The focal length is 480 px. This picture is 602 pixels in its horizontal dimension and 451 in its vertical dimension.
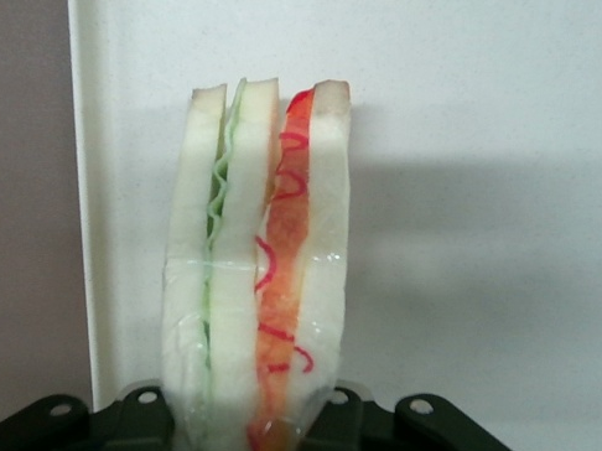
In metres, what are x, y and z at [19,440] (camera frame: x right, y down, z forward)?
(-0.059, 0.045, 0.100)

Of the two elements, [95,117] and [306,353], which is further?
[95,117]

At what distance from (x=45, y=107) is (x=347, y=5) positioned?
12.9 cm

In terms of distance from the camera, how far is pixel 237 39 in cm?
18.3

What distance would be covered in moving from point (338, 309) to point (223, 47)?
11.8cm

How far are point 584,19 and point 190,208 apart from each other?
169mm

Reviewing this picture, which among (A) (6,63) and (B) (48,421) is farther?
(A) (6,63)

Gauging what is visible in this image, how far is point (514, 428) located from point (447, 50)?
172mm

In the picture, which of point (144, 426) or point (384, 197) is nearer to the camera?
point (144, 426)

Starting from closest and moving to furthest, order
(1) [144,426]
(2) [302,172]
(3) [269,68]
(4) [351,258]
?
(1) [144,426]
(2) [302,172]
(3) [269,68]
(4) [351,258]

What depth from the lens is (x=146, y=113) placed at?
0.624ft

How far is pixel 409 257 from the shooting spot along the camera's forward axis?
207 millimetres

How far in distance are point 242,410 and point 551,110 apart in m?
0.167

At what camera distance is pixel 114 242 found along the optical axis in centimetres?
20.4

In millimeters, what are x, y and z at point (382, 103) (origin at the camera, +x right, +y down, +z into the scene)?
(32, -49, 191)

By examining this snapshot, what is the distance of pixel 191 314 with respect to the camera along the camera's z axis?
119mm

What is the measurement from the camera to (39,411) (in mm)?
109

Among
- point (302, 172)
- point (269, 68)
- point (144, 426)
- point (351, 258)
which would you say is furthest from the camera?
point (351, 258)

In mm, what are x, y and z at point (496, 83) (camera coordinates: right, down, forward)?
(78, -57, 190)

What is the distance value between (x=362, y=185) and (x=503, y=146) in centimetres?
5.9

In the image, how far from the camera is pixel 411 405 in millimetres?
115

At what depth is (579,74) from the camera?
19.0 centimetres

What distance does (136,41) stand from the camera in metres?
0.183
